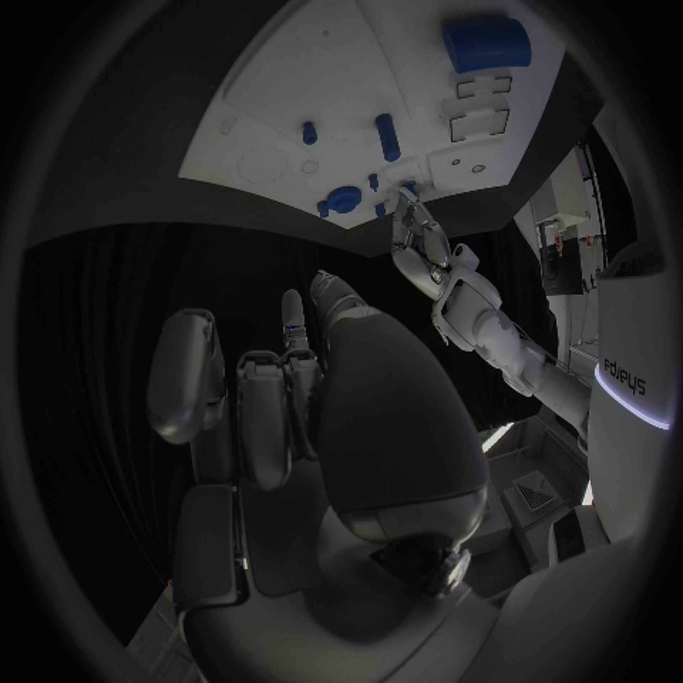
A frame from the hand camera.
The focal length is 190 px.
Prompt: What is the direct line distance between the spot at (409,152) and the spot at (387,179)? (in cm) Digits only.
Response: 6.3

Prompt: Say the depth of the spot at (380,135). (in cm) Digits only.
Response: 13.7

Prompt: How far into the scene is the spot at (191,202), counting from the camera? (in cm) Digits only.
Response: 20.1

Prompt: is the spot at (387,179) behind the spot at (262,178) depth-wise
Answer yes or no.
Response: Yes

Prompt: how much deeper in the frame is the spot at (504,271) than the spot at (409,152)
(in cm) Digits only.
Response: 71.2

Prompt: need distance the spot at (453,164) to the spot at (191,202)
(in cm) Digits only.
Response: 38.6

